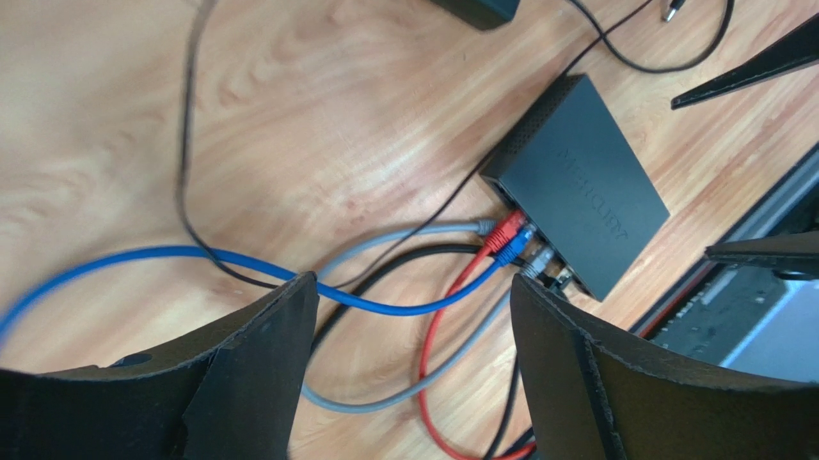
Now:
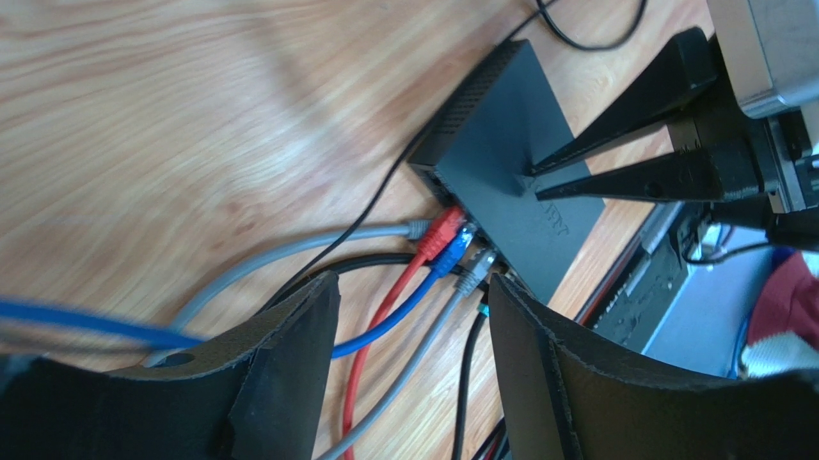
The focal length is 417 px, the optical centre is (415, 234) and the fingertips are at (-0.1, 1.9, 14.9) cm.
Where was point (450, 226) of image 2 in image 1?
[512, 226]
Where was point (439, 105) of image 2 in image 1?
[508, 129]
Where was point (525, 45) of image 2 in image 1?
[584, 78]
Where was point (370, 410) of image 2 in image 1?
[438, 367]
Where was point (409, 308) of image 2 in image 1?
[471, 289]
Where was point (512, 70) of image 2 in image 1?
[571, 100]
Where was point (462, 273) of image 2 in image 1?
[523, 265]
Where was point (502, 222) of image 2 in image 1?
[559, 225]
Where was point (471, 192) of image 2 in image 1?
[531, 200]
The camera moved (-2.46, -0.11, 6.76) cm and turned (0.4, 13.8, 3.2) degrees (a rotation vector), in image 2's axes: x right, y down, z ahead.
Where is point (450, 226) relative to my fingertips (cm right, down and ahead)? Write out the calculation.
Match in image 1: (512, 226)
Lens distortion: small
With the camera's turn undone = (512, 226) rotated by (-0.4, -13.8, -3.2) degrees = (409, 227)
Shift in x = 409 - 450 = -41 px
Pixels from centre = 409 - 415 = -6 px
Depth = (focal length * move right - pixels from centre * move ahead) / shift = (417 * (-2.46) - (-6) * 6.76) / (-41) = (-1025.82 - (-40.56)) / (-41) = -985.26 / (-41) = 24.0 cm
Right of the camera = (x - centre x) * depth / focal length = (450 - 415) * 24.0 / 417 = 2.0 cm
Down from the camera = (y - centre y) * depth / focal length = (226 - 234) * 24.0 / 417 = -0.5 cm
Offset = (right, down, depth) - fingertips = (2.0, -0.5, 24.0) - (-0.1, 1.9, 14.9) = (2.1, -2.4, 9.1) cm
Between the fingers? no
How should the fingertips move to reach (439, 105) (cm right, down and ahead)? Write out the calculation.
Match in image 1: (508, 129)
Lens distortion: small
With the camera's turn undone = (508, 129) rotated by (-0.4, -13.8, -3.2) degrees = (400, 132)
Shift in x = 400 - 439 = -39 px
Pixels from centre = 400 - 415 = -15 px
Depth = (focal length * move right - pixels from centre * move ahead) / shift = (417 * (-2.46) - (-15) * 6.76) / (-39) = (-1025.82 - (-101.4)) / (-39) = -924.42 / (-39) = 23.7 cm
Right of the camera = (x - centre x) * depth / focal length = (439 - 415) * 23.7 / 417 = 1.4 cm
Down from the camera = (y - centre y) * depth / focal length = (105 - 234) * 23.7 / 417 = -7.3 cm
Offset = (right, down, depth) - fingertips = (1.4, -7.3, 23.7) - (-0.1, 1.9, 14.9) = (1.5, -9.2, 8.8) cm
Between the fingers? no
